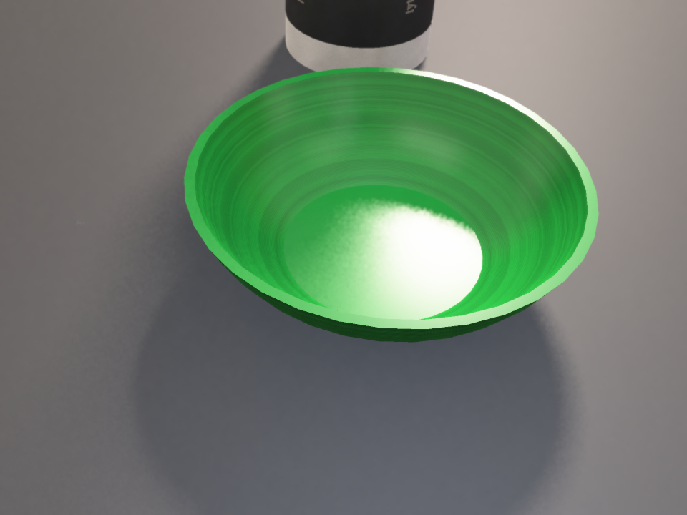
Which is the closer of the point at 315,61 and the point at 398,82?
the point at 398,82

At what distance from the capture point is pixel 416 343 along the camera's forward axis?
0.227m

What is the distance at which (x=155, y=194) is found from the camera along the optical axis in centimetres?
27.0

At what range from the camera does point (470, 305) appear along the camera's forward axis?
9.01 inches

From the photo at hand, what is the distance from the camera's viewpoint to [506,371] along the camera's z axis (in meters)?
0.221

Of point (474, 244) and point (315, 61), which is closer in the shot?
point (474, 244)

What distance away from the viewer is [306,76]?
0.265 metres

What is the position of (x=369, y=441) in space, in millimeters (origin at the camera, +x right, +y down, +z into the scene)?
(7, 48, 202)

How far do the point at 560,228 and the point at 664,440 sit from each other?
0.066 meters

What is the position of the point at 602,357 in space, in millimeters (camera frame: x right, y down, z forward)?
(76, 29, 226)

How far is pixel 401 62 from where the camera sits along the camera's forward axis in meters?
0.330

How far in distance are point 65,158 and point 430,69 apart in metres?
0.158

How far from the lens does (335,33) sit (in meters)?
0.316

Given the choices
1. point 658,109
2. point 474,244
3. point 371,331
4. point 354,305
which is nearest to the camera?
point 371,331

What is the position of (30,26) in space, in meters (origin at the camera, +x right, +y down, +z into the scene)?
(-0.142, -0.105, 0.350)

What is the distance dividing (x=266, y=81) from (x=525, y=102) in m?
0.109

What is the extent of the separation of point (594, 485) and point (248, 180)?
0.137 metres

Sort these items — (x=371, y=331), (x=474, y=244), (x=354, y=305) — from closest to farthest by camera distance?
(x=371, y=331) < (x=354, y=305) < (x=474, y=244)

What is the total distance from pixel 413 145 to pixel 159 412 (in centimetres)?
12.9

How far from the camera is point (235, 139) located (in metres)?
0.249

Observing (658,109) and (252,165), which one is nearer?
(252,165)

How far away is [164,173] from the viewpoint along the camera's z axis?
0.913ft

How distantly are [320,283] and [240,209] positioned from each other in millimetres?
35
